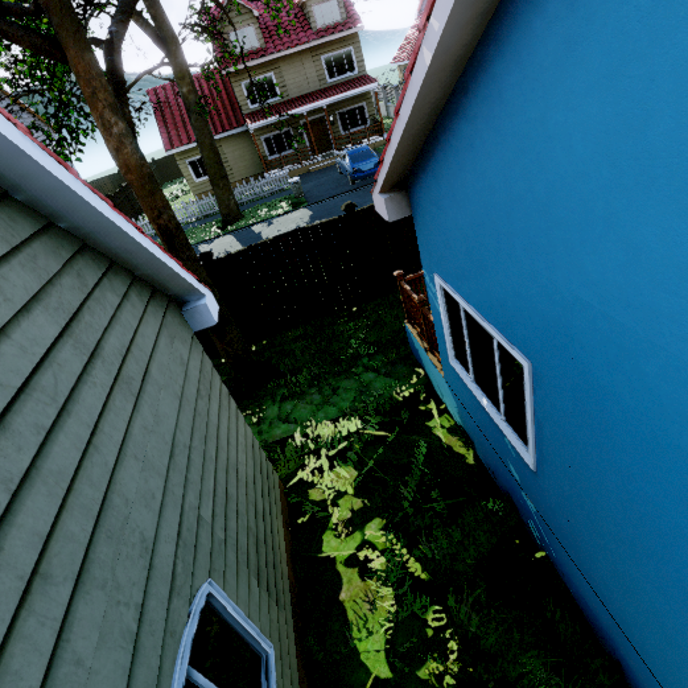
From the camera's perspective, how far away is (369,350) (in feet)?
29.9

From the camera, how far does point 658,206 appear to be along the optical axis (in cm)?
169

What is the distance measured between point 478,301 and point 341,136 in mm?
25107

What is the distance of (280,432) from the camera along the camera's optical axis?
7.85 metres

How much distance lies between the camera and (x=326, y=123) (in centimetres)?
2696

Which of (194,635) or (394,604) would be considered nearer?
(194,635)

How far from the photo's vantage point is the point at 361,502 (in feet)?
20.7

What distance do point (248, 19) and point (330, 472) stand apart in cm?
2659

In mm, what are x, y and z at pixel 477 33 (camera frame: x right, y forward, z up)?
(783, 2432, 1813)

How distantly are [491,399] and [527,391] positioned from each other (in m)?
1.22

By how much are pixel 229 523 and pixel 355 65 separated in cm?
2863

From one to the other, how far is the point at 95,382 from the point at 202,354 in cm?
234

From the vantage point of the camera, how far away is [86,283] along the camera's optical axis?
313cm

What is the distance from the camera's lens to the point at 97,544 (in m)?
2.28

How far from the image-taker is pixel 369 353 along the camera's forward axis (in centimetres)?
901

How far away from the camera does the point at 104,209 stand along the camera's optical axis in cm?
316

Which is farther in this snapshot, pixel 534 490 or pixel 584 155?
pixel 534 490

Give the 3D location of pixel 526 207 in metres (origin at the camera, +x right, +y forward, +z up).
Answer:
(1.17, 2.65, 0.87)

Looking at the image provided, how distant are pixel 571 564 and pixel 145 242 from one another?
5048 mm

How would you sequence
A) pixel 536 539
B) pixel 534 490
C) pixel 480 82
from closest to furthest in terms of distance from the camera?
pixel 480 82
pixel 534 490
pixel 536 539

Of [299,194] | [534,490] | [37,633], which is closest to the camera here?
[37,633]

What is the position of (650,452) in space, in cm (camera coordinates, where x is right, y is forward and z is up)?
(172, 231, -61)

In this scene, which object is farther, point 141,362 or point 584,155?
point 141,362
